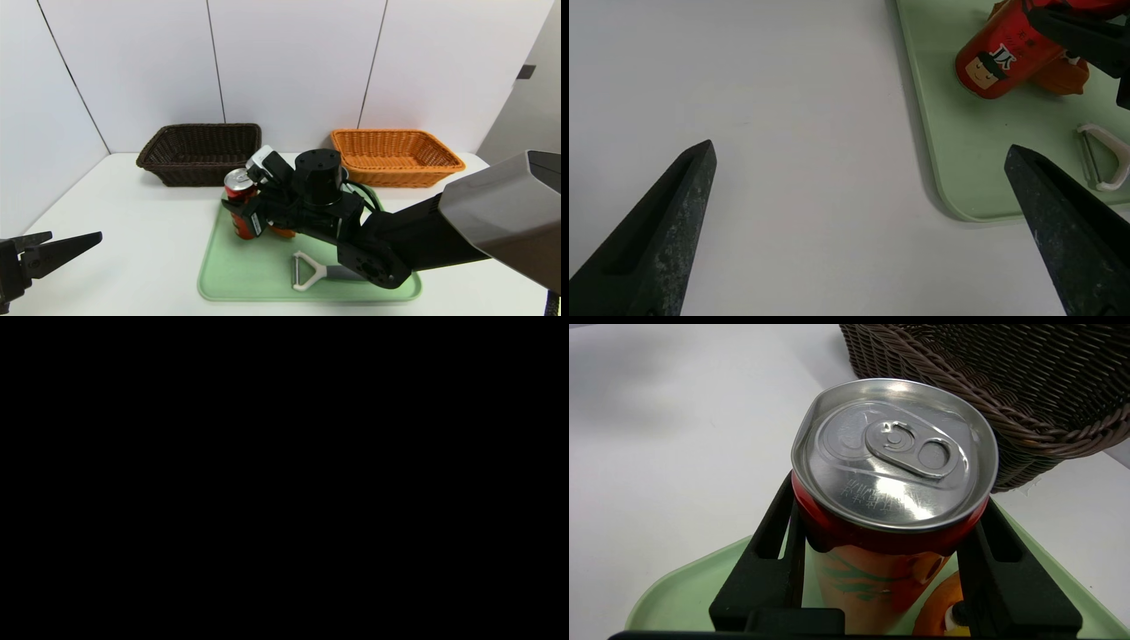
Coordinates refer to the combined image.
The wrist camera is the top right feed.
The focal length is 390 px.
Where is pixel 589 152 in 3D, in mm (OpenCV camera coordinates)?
(-174, -4, 251)

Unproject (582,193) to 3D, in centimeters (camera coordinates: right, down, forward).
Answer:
(-17.2, 2.3, 24.1)

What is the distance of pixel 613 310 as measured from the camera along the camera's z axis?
0.06 meters

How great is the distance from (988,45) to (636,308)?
0.31m

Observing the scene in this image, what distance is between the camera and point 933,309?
0.927ft

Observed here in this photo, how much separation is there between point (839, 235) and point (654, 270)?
21.1cm

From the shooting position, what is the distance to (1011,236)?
0.32 meters

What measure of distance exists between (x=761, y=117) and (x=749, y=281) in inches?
4.72

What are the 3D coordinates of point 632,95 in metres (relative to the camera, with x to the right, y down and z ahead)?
(-0.155, -0.044, 0.272)

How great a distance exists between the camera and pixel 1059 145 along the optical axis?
1.215 feet

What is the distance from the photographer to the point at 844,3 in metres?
0.36

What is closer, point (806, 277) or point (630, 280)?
point (630, 280)

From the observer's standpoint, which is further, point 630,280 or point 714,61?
point 714,61

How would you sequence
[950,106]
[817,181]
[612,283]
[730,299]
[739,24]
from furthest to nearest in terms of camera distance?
[950,106] > [739,24] > [817,181] > [730,299] > [612,283]

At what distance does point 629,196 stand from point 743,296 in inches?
3.96

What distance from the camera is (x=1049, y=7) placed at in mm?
259

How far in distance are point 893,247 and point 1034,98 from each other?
0.21 metres

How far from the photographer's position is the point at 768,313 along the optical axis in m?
0.25

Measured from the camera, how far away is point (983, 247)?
1.024ft

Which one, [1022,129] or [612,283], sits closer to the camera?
[612,283]

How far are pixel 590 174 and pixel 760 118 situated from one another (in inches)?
4.75

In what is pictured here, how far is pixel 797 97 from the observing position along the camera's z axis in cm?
31.0

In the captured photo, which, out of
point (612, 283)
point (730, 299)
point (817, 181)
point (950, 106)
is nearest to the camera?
point (612, 283)
